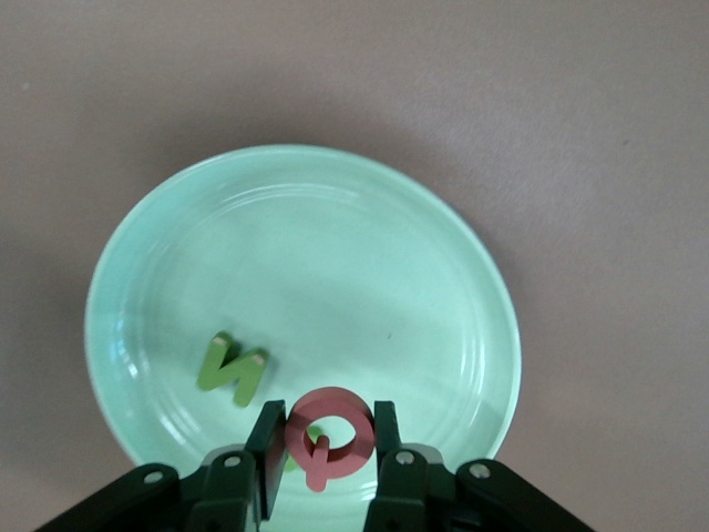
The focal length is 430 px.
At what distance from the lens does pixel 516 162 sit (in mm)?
186

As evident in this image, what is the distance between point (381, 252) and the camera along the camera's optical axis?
0.647 feet

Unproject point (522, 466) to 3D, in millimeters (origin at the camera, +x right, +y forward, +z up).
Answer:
(86, 221, -103)

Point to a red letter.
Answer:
[328, 433]

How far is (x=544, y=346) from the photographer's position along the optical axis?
204mm

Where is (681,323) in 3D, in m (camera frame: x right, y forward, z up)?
(0.150, 0.196, -0.026)

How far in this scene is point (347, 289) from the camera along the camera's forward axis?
203 mm

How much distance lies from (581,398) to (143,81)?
0.835 feet

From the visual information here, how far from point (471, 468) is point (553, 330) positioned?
0.115 meters

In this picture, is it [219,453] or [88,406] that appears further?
[88,406]

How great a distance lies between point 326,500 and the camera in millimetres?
222

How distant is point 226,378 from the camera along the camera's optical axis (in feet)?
0.699

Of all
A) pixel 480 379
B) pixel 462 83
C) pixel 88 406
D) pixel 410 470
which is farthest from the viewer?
pixel 88 406

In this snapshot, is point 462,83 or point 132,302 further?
point 132,302

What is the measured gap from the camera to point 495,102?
0.180 meters

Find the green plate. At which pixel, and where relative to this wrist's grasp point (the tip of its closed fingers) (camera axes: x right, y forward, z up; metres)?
(366, 266), offset (0.015, 0.036, 0.060)

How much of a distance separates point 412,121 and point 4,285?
8.81 inches

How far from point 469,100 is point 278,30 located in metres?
0.086

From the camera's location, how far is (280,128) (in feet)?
0.627
